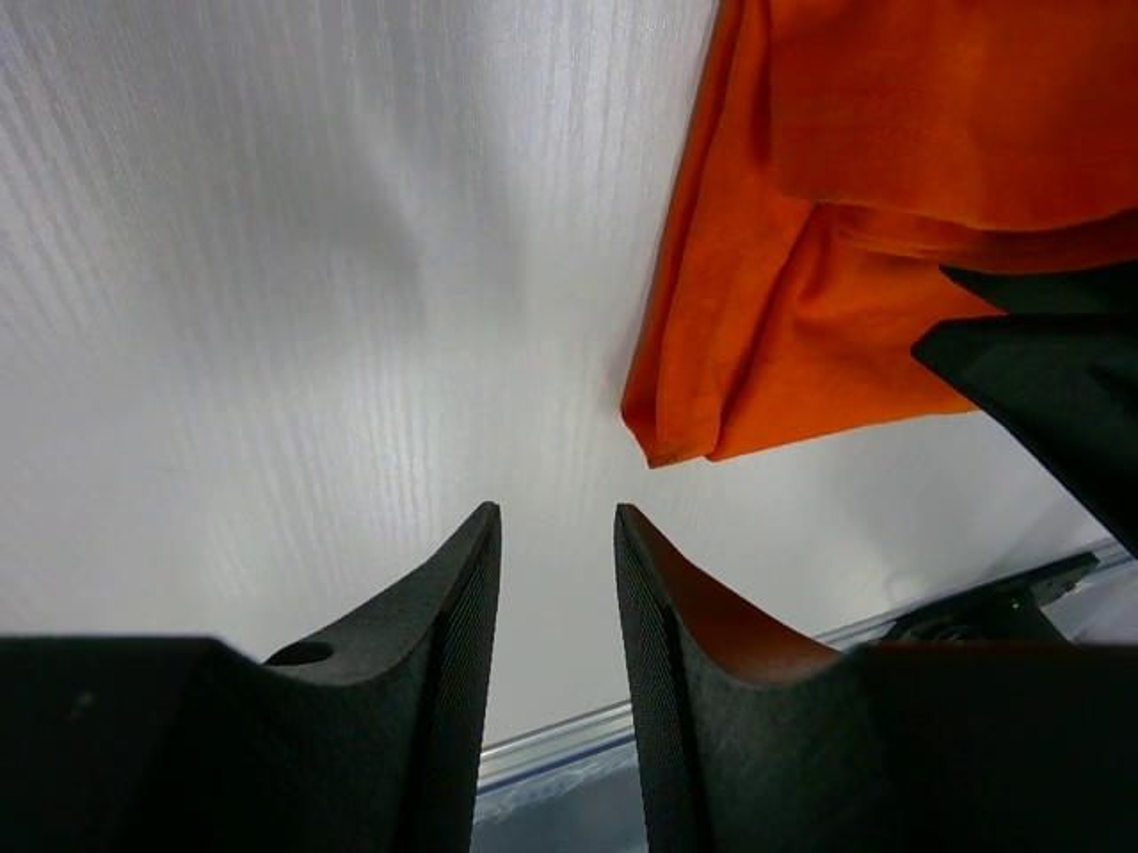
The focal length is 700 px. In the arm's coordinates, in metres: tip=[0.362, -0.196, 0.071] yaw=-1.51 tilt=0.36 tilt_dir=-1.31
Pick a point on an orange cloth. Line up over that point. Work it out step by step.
Orange cloth: at (785, 327)
Where the gripper would land: (481, 351)
Offset right in the image ≈ 0.084 m
Offset up in the image ≈ -0.001 m
Image right, in the arm's axes = (cos(yaw), sin(yaw)) = (cos(-1.51), sin(-1.51)) = (0.061, -0.998)
Image up, in the arm's axes = (-sin(yaw), cos(yaw)) = (0.998, 0.061)
Move = offset right × image right + offset up × image up = 0.084 × (0.061, -0.998) + (-0.001) × (0.998, 0.061) = (0.004, -0.084) m
Goal = tip + move = (0.362, -0.196) + (0.004, -0.084) = (0.366, -0.280) m
Distance to move = √(0.004² + (-0.084)²) = 0.084 m
Already lined up (within 0.02 m)? 0.084 ≥ 0.02, so no
